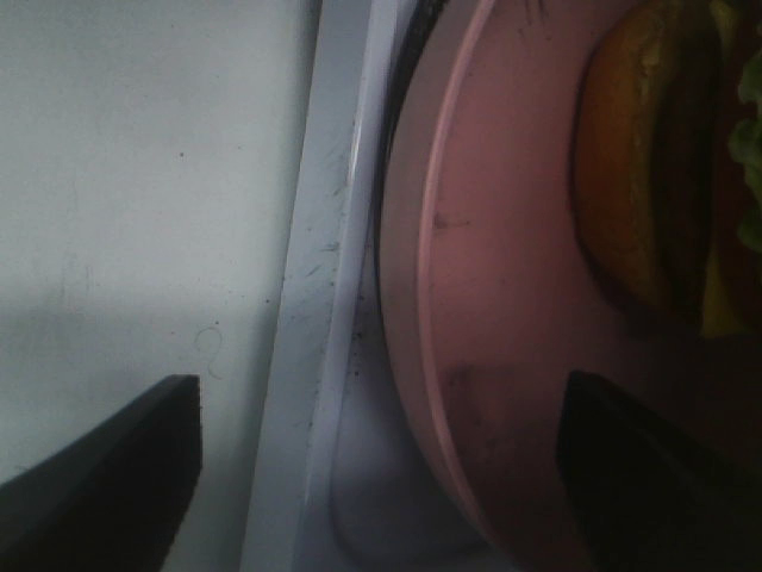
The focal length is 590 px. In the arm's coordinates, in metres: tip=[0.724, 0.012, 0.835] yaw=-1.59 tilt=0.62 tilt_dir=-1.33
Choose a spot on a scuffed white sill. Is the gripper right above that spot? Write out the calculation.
Scuffed white sill: pixel (323, 299)
Spot straight below the gripper: (224, 314)
Offset right in the picture ≈ 0.014 m
Offset up in the picture ≈ 0.012 m
Picture right, in the arm's axes = (cos(yaw), sin(yaw)) = (cos(-1.59), sin(-1.59)) = (-0.019, -1.000)
Picture up, in the arm's axes = (-sin(yaw), cos(yaw)) = (1.000, -0.019)
Move = offset right * picture right + offset up * picture up = 0.014 * (-0.019, -1.000) + 0.012 * (1.000, -0.019) = (0.012, -0.014) m
Goal = tip + move = (0.724, 0.012) + (0.012, -0.014) = (0.736, -0.002) m
Length of the move = sqrt(0.012^2 + (-0.014)^2) = 0.018 m
Lined up (within 0.02 m)? 0.018 < 0.02, so yes
